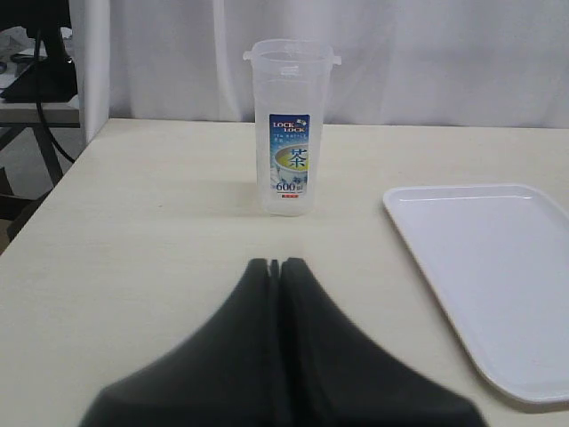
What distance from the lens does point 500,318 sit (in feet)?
1.17

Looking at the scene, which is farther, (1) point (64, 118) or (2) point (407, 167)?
(1) point (64, 118)

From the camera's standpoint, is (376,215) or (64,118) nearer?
(376,215)

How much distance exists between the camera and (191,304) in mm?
360

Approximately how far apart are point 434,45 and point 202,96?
1.125ft

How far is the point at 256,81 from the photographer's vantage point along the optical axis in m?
0.40

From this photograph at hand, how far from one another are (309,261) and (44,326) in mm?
222

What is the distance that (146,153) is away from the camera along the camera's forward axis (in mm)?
583

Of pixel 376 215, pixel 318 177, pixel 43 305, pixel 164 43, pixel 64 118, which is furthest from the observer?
pixel 64 118

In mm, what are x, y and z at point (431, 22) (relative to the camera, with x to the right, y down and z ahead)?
(206, -236, 611)

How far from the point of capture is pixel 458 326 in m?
0.34

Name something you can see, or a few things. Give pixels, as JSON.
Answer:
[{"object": "clear plastic container", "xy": [292, 124]}]

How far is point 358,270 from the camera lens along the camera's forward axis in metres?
0.40

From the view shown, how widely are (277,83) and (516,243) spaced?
28.6cm

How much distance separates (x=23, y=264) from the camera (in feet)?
1.30

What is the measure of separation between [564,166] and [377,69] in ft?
0.93

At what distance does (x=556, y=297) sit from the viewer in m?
0.38

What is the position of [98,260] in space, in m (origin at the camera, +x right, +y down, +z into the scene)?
(-0.169, 0.061, 0.403)
